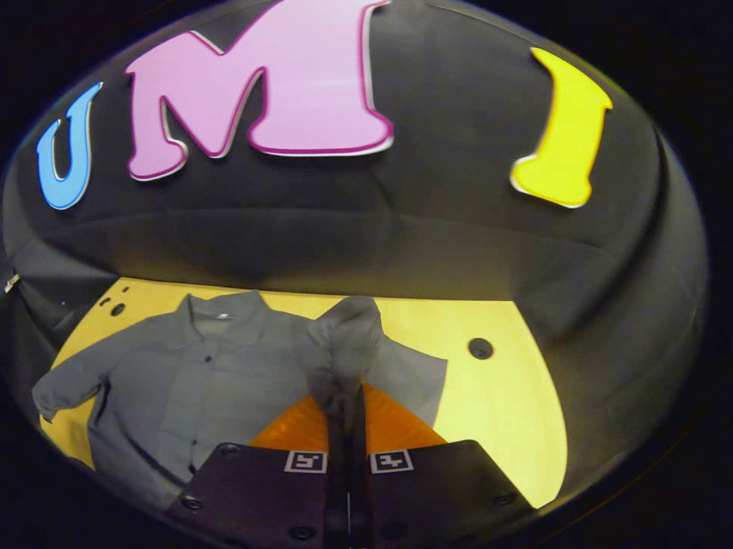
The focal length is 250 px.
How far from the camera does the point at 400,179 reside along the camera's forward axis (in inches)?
10.71

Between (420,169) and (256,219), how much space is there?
233 millimetres

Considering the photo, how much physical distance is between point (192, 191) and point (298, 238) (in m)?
0.181

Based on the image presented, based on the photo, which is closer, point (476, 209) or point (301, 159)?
point (301, 159)

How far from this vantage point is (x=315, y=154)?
0.777ft

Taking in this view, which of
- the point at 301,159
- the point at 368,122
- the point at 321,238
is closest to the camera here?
the point at 368,122

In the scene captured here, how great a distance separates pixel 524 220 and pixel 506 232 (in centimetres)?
3.9

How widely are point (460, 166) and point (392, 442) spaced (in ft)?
0.993

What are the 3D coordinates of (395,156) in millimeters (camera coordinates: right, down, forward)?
(36, -151, 247)

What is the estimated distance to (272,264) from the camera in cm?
41.0

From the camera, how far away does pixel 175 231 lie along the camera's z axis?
1.038 feet

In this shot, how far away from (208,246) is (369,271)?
0.292 metres

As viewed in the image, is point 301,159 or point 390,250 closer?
point 301,159

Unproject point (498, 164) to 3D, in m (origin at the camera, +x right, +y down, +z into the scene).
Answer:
(0.167, -0.153, 0.240)

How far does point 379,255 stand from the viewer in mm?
390

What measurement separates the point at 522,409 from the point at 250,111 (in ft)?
1.911

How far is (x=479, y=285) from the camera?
1.482ft

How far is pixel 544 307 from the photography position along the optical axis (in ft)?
1.338

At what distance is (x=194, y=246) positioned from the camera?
356 millimetres

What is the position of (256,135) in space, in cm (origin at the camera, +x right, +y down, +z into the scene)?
(-11.7, -17.9, 21.0)

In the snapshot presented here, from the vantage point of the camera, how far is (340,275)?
1.443 ft

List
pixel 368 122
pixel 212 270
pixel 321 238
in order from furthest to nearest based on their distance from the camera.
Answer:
1. pixel 212 270
2. pixel 321 238
3. pixel 368 122

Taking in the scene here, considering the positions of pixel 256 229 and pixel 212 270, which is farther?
pixel 212 270
